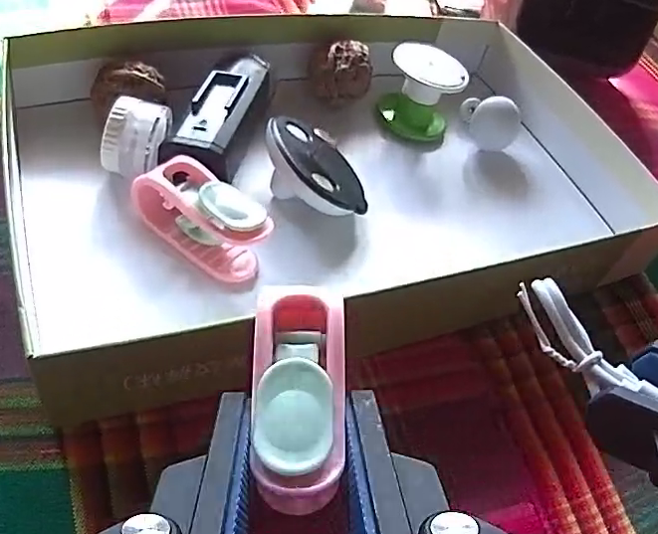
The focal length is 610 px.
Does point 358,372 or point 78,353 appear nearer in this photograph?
point 78,353

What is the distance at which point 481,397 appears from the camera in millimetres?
188

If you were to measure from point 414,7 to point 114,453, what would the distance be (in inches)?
12.84

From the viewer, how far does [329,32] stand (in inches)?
10.14

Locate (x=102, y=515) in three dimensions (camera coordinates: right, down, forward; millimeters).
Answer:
(-57, 63, 139)

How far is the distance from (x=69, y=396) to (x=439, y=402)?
0.108 meters

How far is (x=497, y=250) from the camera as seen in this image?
0.232m

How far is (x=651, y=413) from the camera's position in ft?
0.423

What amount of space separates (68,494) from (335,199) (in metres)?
0.124

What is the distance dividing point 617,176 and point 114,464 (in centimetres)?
22.7

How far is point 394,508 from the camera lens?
0.084 metres

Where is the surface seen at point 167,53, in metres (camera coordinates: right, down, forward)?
(-0.065, -0.088, 0.234)

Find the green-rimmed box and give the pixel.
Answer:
(624, 231)

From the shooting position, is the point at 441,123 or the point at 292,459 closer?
the point at 292,459

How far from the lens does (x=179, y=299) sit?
0.184 m

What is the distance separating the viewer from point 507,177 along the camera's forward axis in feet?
0.863

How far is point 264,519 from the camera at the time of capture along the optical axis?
0.488 ft

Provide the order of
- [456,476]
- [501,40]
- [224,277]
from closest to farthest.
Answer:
[456,476], [224,277], [501,40]
